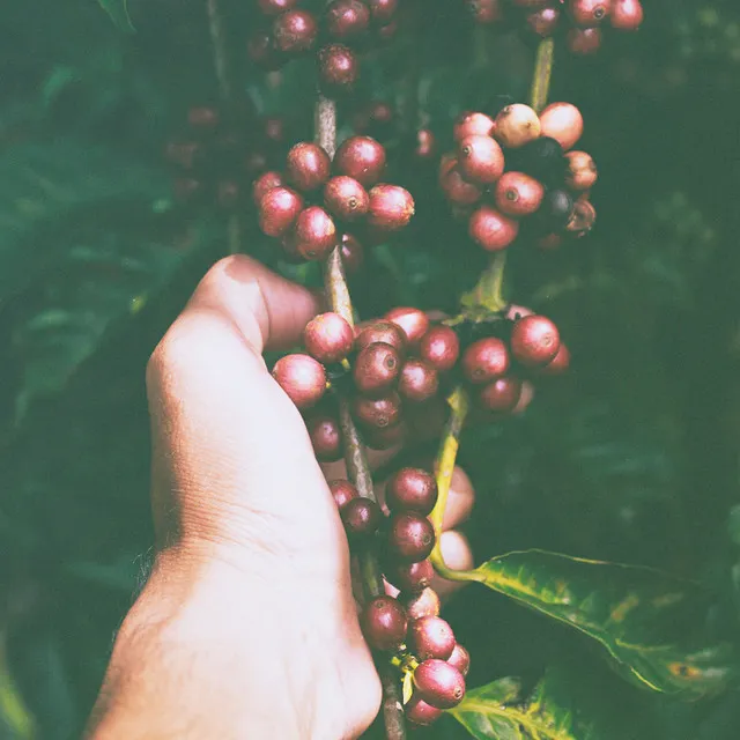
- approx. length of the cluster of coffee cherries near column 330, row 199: 1.6 inches.
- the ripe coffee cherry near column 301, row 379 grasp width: 0.6 inches.
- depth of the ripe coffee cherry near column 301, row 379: 13.2 inches.
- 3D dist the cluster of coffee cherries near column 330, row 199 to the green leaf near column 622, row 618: 5.7 inches.
